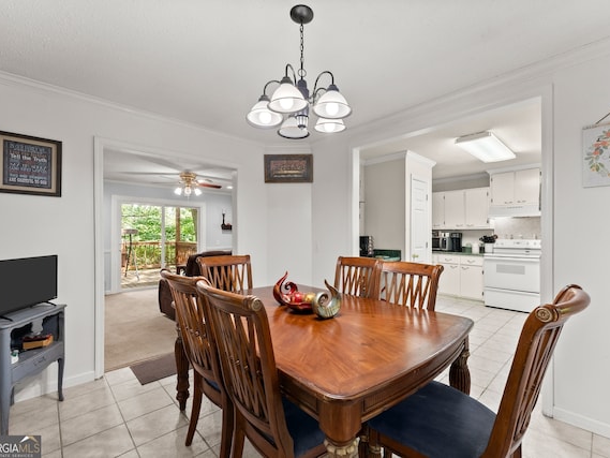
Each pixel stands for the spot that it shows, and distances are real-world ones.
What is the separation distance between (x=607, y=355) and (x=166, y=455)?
263cm

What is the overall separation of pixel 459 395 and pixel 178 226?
732 cm

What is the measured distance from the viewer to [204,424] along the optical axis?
199 cm

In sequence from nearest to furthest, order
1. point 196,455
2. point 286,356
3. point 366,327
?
point 286,356, point 366,327, point 196,455

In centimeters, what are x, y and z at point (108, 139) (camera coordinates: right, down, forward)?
(-171, -78, 273)

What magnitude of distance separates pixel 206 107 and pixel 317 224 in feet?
5.84

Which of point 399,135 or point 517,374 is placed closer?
point 517,374

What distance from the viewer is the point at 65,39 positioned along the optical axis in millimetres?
1845

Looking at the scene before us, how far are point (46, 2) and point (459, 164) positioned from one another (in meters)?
5.15

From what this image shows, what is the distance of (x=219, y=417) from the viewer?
2049mm

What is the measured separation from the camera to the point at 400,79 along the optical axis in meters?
2.26

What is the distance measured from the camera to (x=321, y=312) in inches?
62.4

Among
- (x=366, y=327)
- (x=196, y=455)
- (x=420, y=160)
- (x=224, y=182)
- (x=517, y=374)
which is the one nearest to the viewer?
(x=517, y=374)

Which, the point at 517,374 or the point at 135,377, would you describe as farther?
the point at 135,377

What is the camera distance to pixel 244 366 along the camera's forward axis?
1.09m

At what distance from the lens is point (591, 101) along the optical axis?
1.84 meters

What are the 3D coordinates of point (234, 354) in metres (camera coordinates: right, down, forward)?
(-0.26, 0.46, 1.12)

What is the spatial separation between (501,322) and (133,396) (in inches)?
169

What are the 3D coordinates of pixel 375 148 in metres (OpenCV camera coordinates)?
(1.00, -1.13, 4.24)

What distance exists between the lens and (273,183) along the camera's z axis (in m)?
3.90

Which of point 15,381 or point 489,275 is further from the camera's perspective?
point 489,275

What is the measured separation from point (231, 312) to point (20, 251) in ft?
7.47

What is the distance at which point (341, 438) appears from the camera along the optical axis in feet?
2.95
